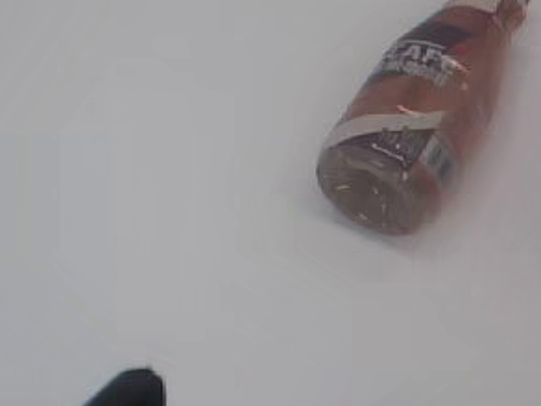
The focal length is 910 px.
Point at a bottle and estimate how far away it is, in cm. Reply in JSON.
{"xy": [396, 157], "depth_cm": 36.7}
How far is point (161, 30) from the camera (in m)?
0.495
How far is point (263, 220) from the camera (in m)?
0.420
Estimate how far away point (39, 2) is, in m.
0.513
